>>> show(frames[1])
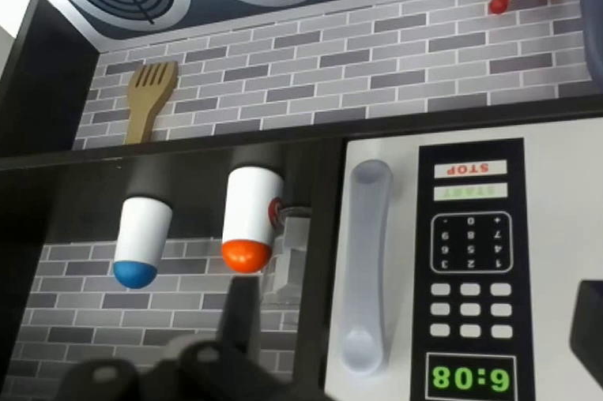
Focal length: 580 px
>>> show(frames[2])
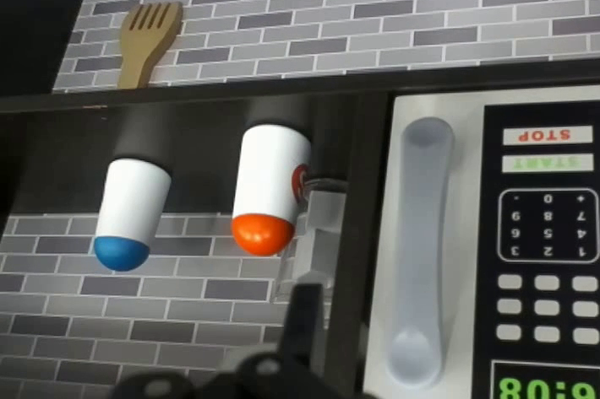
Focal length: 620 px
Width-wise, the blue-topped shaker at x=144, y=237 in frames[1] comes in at 3.0 cm.
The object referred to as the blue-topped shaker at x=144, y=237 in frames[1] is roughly 6.1 cm long.
